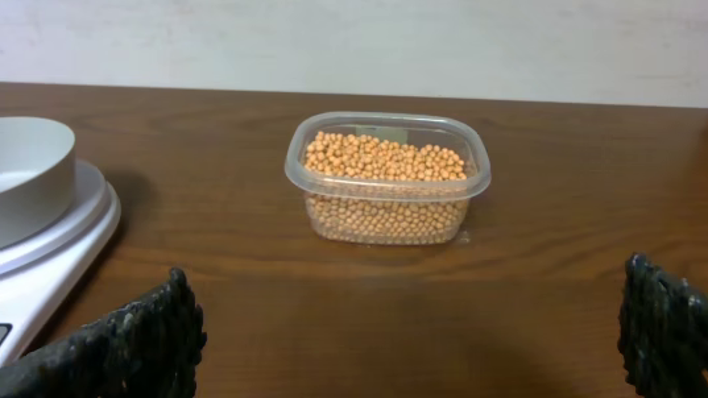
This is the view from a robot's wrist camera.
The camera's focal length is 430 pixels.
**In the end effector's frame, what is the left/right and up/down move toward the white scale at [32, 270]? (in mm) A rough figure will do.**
238 mm left and 108 mm down.

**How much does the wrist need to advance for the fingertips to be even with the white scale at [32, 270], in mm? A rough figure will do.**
Around 145 mm.

